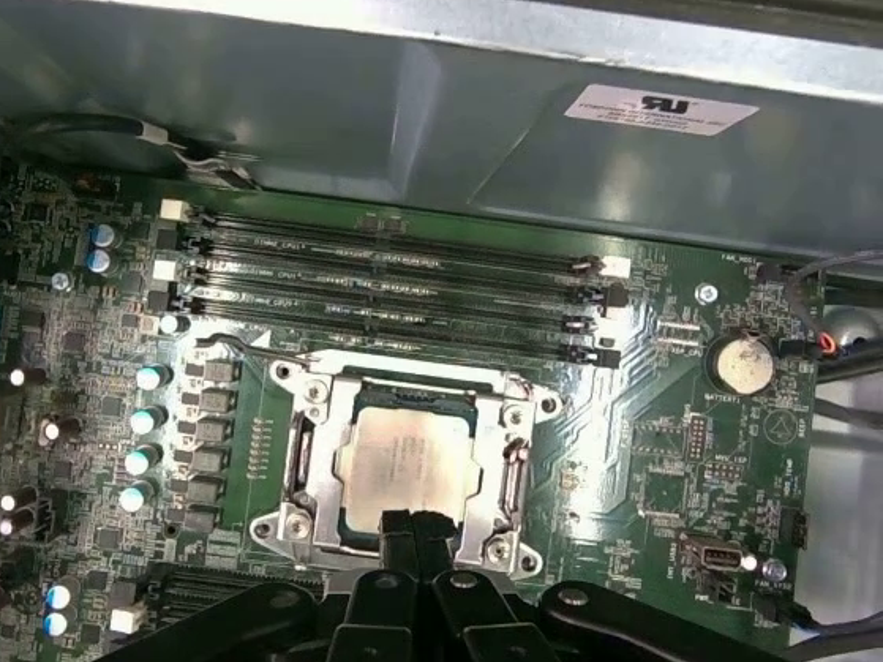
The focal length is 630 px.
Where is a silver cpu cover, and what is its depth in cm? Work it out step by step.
Position in the image: (394, 433)
Edge pixels: (288, 453), (524, 483)
Size in the image = sqrt((524 - 288)^2 + (483 - 453)^2) = 238 px
Actual size: about 8.2 cm
Depth = focal length * actual size / size in the image = 630 * 8.2 / 238 = 21.7 cm
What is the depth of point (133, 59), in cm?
13.2
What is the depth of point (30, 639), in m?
0.22
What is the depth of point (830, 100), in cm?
10.1
